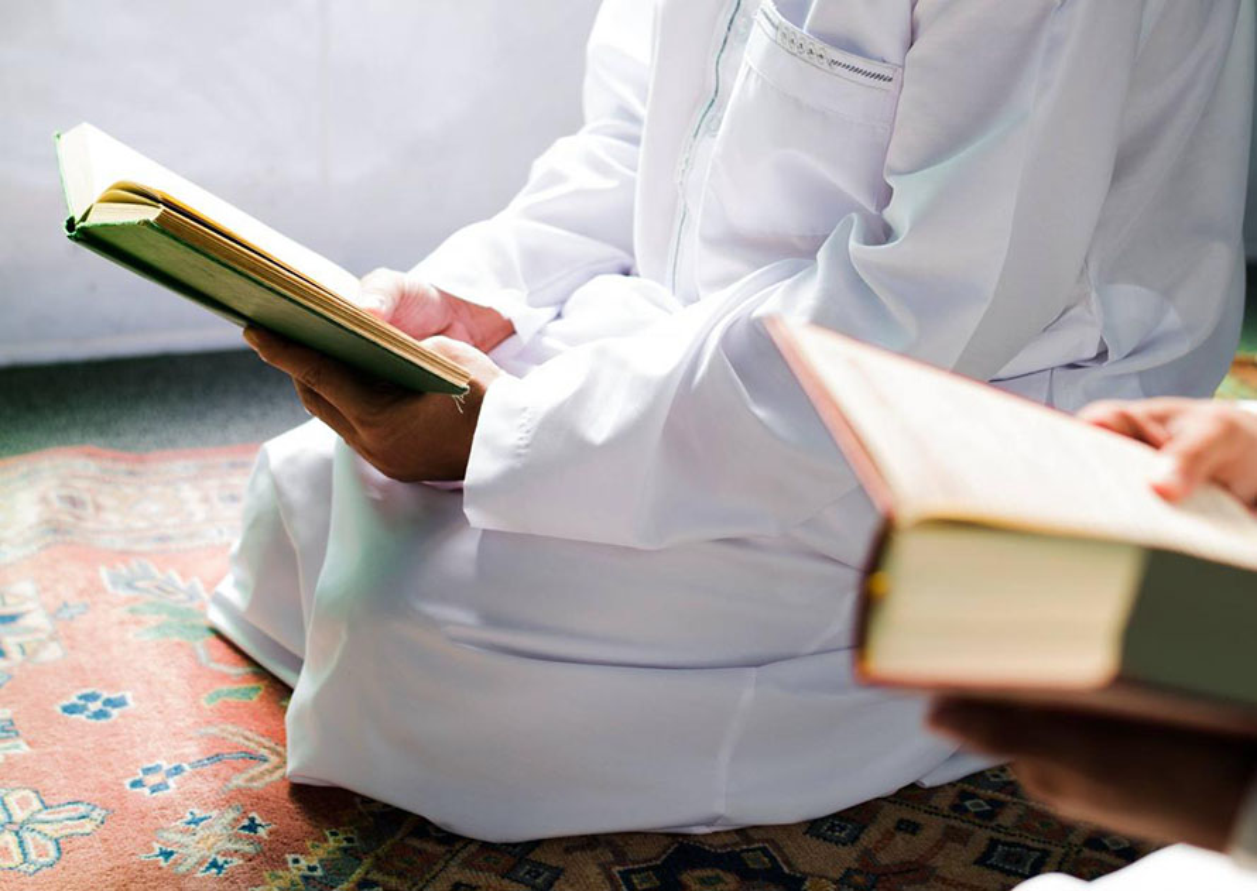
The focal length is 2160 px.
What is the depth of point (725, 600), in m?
1.267
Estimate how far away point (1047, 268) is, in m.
1.210
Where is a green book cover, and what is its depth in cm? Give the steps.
Pixel: (240, 292)
Endpoints: (68, 211), (463, 391)
Apparent span = √((463 − 68)² + (391 − 211)²) = 434 px
Physical span ≈ 22.7 cm
Distance from the camera = focal length × physical span / apparent span = 2160 × 22.7 / 434 = 113.0 cm
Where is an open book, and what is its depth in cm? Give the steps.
Pixel: (229, 260)
Endpoints: (57, 156), (463, 390)
Apparent span = √((463 − 57)² + (390 − 156)²) = 469 px
Physical span ≈ 24.1 cm
Distance from the camera = focal length × physical span / apparent span = 2160 × 24.1 / 469 = 111.0 cm
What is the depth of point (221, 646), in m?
1.556
